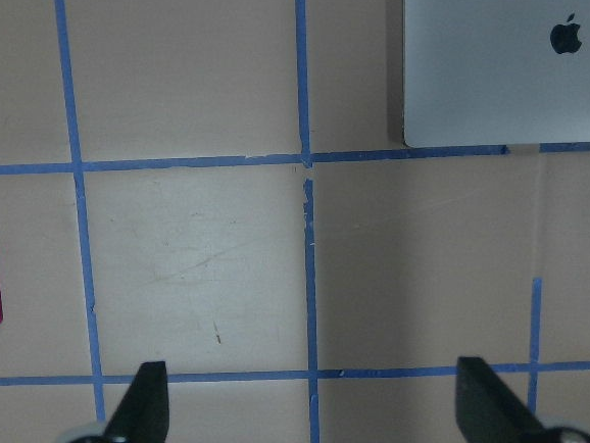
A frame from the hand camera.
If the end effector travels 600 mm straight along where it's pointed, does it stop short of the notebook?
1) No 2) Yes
1
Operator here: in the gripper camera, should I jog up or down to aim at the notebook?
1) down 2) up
2
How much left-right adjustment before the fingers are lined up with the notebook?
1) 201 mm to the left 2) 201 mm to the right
2
